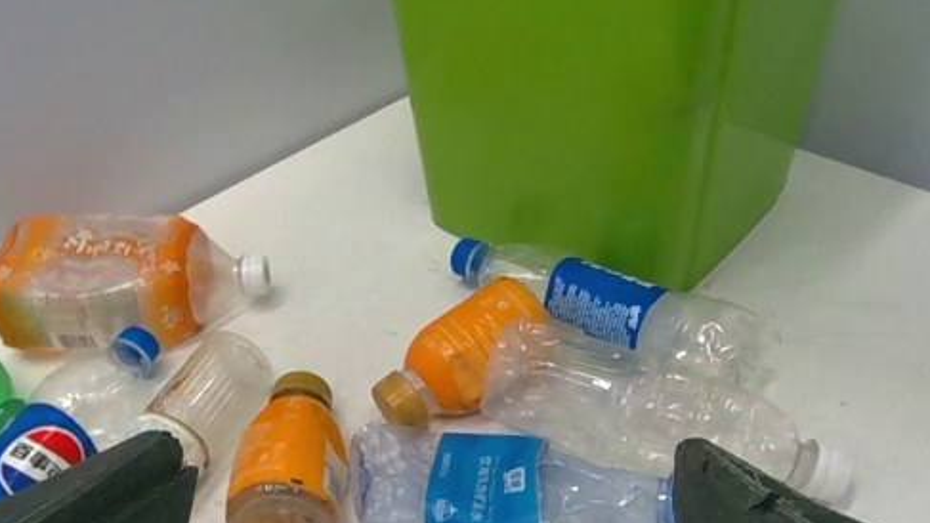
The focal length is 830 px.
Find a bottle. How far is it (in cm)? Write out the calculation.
Position in the image: (438, 384)
Edge pixels: (424, 326), (484, 377)
Span in the image = sqrt((484 - 424)^2 + (377 - 326)^2) = 79 px
Physical span: about 5.0 cm
Depth = focal length * physical span / span in the image = 830 * 5.0 / 79 = 52.5 cm
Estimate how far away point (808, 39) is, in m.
0.57
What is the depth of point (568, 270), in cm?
55.7
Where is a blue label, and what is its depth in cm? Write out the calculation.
Position in the image: (484, 499)
Edge pixels: (428, 483), (539, 490)
Span in the image = sqrt((539 - 428)^2 + (490 - 483)^2) = 111 px
Physical span: about 6.2 cm
Depth = focal length * physical span / span in the image = 830 * 6.2 / 111 = 46.4 cm
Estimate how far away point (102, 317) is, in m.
0.58
